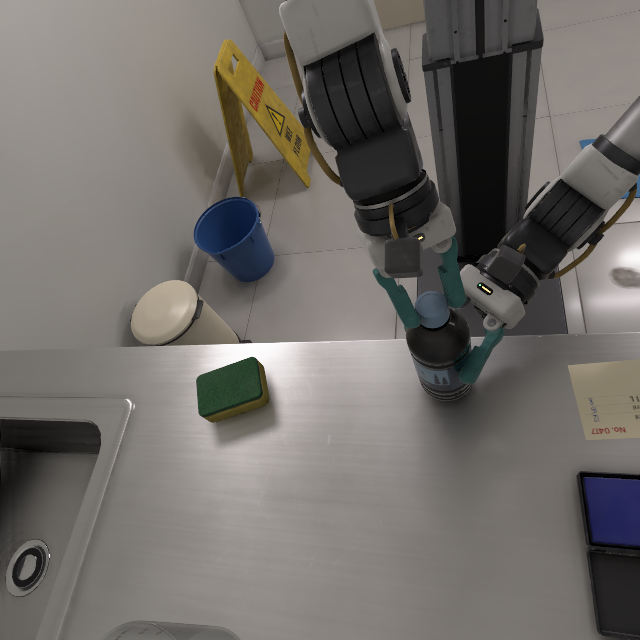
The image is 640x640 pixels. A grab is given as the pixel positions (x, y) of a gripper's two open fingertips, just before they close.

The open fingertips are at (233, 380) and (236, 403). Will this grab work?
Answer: No

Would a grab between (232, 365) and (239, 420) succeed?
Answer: Yes

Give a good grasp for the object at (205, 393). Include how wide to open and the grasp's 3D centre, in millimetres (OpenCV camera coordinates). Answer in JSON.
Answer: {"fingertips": [[246, 416], [262, 360]], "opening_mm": 85, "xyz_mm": [-93, 96, 667]}

